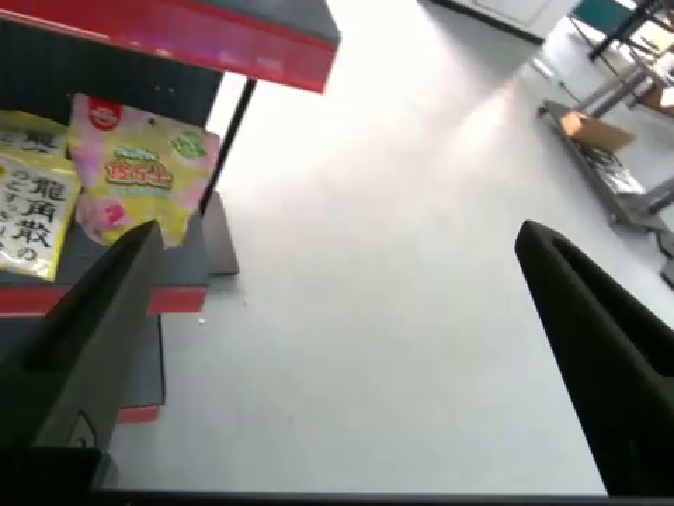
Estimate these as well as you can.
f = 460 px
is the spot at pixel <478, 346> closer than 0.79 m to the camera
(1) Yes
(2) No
2
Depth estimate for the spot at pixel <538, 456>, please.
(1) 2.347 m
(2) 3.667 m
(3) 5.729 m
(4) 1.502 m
4
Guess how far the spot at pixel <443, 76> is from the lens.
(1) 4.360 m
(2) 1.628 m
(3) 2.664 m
3
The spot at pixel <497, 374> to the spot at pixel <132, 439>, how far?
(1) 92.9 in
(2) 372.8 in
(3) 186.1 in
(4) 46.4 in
4
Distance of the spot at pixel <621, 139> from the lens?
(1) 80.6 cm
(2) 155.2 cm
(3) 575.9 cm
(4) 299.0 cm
4
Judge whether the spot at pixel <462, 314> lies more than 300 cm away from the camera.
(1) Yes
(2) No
2
